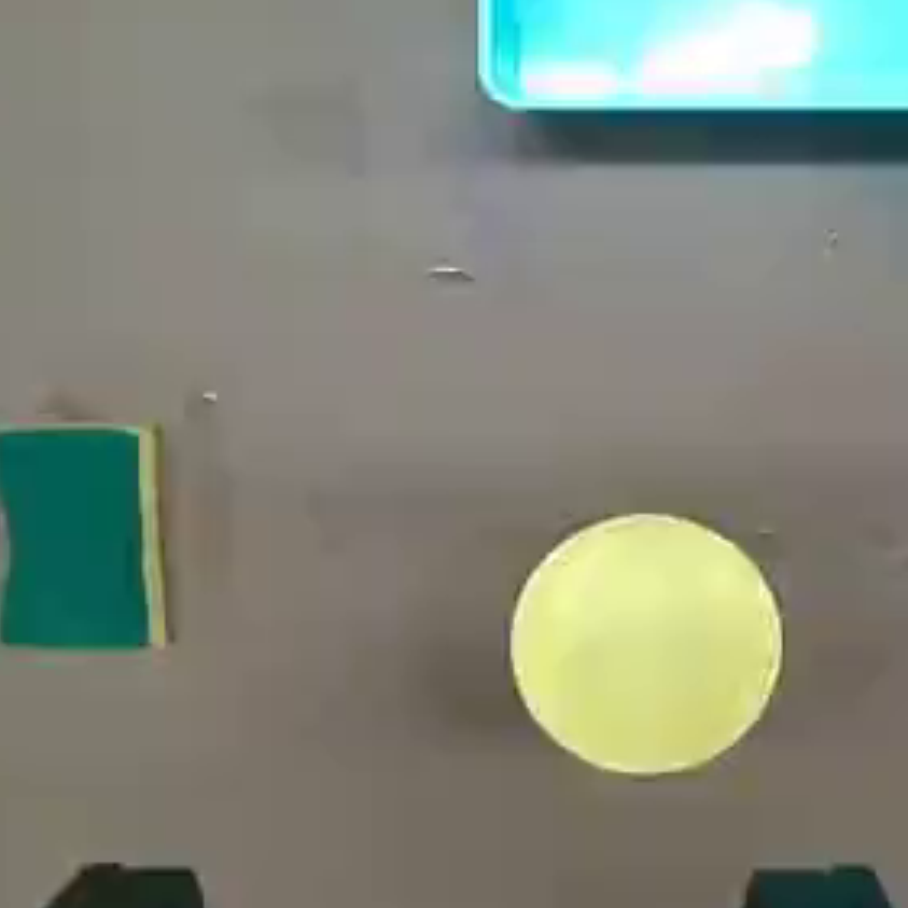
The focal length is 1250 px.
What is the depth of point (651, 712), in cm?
55.6
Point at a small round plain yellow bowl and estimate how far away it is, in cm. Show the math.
Location: (651, 625)
Endpoints: (512, 644), (780, 644)
Size in pixels = 780 - 512 = 268 px
Real size: about 11.8 cm
Distance from the camera = focal length * real size / size in pixels = 1250 * 11.8 / 268 = 55.0 cm
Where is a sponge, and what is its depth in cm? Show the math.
Location: (75, 486)
Endpoints: (72, 423), (85, 649)
Size in pixels = sqrt((85 - 72)^2 + (649 - 423)^2) = 226 px
Real size: about 10.8 cm
Distance from the camera = focal length * real size / size in pixels = 1250 * 10.8 / 226 = 59.7 cm
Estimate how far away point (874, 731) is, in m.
0.603
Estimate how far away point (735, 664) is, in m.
0.553
